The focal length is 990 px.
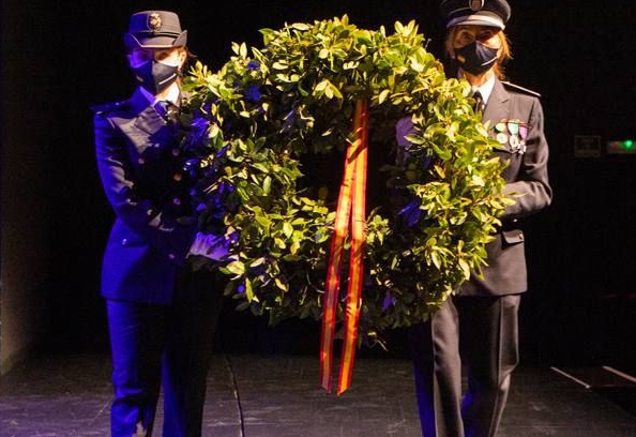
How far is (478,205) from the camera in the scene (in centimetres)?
264

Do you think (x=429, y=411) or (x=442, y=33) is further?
(x=442, y=33)

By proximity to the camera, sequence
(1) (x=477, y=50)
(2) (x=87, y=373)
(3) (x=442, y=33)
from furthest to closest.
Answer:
(3) (x=442, y=33)
(2) (x=87, y=373)
(1) (x=477, y=50)

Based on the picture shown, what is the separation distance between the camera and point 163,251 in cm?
282

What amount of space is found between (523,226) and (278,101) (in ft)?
15.6

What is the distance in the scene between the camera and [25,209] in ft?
20.9

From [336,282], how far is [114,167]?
2.46ft

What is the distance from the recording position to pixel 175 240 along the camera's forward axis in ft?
9.16

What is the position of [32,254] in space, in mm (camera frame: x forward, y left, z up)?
(6610, 1897, -239)

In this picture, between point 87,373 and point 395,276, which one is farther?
point 87,373

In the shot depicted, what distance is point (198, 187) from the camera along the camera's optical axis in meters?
2.69

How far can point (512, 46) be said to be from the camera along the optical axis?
705cm

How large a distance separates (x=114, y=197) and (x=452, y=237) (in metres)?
0.96

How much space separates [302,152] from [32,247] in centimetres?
442

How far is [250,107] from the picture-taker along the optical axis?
2.61 metres

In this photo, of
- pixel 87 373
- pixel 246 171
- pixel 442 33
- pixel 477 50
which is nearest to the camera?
pixel 246 171

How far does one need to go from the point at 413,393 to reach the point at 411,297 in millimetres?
2704

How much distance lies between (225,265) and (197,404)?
1.86 feet

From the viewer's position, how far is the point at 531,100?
3.23 meters

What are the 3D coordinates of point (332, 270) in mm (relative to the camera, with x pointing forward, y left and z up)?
(2537, -37, -133)

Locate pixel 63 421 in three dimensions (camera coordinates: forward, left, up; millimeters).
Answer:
(4552, 1169, -933)

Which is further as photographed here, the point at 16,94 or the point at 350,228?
the point at 16,94

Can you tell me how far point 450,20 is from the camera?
3.13m
